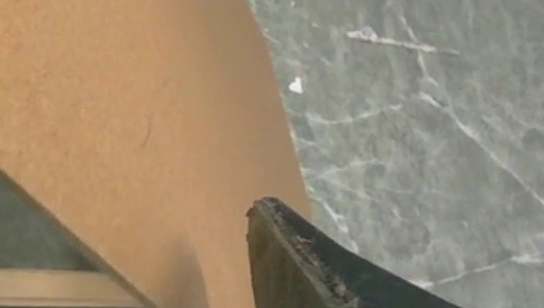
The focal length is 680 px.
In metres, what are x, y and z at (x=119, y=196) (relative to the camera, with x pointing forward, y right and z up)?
(0.131, -0.030, -0.008)

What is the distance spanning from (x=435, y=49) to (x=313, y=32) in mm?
112

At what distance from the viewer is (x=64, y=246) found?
393 mm

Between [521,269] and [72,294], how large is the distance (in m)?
0.353

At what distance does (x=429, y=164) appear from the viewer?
0.540 metres

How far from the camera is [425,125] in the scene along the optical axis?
1.793 feet

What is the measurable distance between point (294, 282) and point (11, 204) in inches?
12.34

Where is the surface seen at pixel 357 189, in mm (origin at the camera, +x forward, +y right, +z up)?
(503, 57, -25)

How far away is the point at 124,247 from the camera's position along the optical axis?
0.126 meters

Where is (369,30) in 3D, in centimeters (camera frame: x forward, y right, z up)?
(53.9, 7.2, 9.5)

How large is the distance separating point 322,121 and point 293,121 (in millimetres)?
25

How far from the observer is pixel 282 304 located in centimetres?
12.0

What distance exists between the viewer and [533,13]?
0.632m

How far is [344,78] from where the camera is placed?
0.518 m

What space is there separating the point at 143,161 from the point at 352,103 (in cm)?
38.0

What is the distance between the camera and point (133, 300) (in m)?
0.397

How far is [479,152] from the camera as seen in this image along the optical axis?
0.567 m
